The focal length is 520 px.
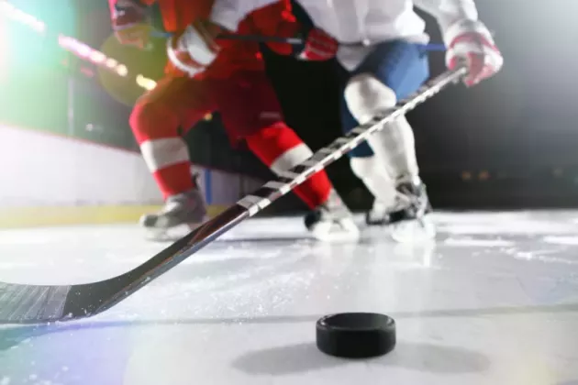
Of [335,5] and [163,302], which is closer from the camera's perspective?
[163,302]

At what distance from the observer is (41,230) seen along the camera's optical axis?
191 cm

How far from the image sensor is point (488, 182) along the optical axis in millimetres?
2264

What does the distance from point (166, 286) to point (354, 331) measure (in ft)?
1.56

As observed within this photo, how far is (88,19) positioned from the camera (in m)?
1.68

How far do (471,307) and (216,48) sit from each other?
114 centimetres

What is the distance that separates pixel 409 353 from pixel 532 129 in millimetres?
1794

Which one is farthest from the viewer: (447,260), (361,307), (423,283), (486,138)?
(486,138)

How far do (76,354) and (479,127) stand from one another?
177cm

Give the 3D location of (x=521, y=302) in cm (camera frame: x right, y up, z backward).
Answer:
(33, -15, -72)

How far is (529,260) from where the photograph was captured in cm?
109

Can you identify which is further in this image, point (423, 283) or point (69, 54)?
point (69, 54)

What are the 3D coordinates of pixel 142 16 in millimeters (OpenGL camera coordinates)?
(-449, 539, -1582)

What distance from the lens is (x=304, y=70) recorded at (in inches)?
69.2

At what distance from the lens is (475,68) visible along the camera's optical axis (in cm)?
150

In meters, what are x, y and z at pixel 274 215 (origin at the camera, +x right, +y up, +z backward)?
(-0.07, -0.11, -2.36)

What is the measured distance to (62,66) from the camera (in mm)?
1792

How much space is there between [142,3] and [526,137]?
5.04ft

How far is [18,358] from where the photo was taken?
1.73ft

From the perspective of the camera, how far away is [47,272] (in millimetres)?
1016

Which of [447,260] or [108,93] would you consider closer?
[447,260]

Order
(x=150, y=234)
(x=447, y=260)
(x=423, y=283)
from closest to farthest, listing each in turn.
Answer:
(x=423, y=283)
(x=447, y=260)
(x=150, y=234)

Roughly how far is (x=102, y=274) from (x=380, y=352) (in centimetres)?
66
